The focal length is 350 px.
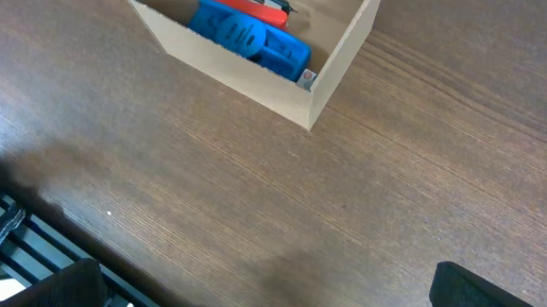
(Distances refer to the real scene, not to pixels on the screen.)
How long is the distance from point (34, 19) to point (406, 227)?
0.503 m

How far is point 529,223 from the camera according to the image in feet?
1.066

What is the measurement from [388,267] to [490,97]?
0.204 m

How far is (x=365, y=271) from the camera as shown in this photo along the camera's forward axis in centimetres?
32.8

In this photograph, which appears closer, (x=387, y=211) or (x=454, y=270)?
(x=454, y=270)

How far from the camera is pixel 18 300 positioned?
0.218 ft

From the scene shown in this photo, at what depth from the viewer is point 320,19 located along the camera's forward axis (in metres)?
0.392

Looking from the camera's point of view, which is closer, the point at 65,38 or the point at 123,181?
the point at 123,181

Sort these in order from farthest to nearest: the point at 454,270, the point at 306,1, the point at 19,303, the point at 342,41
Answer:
the point at 306,1, the point at 342,41, the point at 454,270, the point at 19,303

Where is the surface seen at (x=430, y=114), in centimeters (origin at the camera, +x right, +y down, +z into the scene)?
(16.2, -4.1, 35.7)

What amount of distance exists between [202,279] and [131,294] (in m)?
0.068

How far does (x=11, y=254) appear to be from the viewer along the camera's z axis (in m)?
0.341

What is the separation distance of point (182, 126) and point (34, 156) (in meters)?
0.174

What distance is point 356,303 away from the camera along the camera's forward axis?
0.322m

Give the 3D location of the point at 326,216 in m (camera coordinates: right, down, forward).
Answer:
(0.052, 0.062, 0.343)

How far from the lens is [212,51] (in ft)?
0.997

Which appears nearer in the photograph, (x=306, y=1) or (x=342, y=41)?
(x=342, y=41)

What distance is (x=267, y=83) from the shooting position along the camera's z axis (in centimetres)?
30.2

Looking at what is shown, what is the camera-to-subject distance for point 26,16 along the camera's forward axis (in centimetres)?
43.0

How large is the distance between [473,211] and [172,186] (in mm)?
300

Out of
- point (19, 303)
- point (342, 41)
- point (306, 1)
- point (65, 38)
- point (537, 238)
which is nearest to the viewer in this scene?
point (19, 303)

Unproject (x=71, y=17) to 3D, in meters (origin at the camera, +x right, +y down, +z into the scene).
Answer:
(-0.253, -0.171, 0.423)
